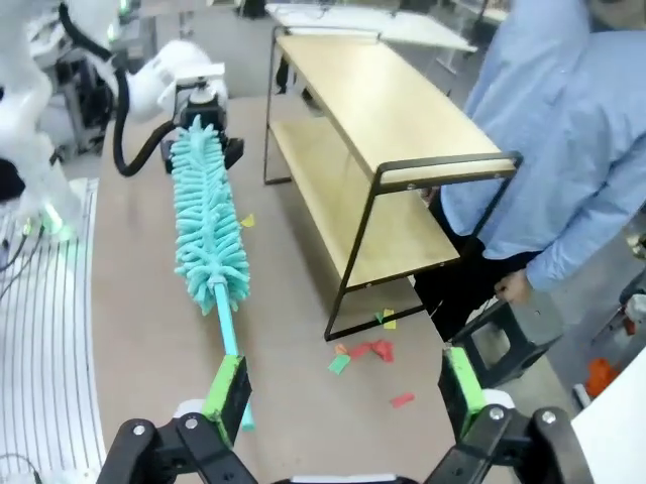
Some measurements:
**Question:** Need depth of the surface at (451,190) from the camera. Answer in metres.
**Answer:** 0.806 metres.

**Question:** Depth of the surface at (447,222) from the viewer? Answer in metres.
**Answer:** 0.884 metres.

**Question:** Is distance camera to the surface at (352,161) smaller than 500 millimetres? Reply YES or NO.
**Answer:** NO.

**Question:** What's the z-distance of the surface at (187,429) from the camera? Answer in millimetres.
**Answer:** 91 millimetres.

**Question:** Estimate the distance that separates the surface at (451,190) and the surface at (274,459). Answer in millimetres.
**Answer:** 673 millimetres.

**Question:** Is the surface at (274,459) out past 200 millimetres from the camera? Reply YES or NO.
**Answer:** YES.

